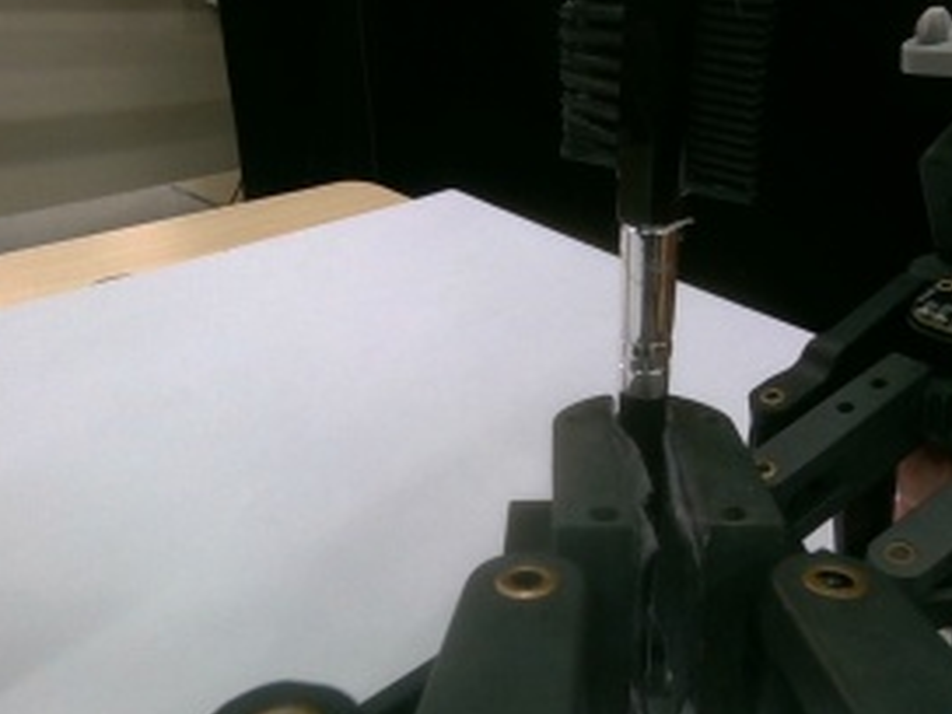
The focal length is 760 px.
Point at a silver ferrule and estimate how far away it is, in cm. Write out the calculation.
Location: (649, 243)
Opposite edges: (652, 229), (652, 397)
Size in the image = 397 - 229 = 168 px
Physical size: about 2.0 cm
Depth = focal length * physical size / size in the image = 760 * 2.0 / 168 = 9.0 cm
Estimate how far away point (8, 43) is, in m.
1.25
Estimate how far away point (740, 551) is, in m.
0.08
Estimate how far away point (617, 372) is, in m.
0.40
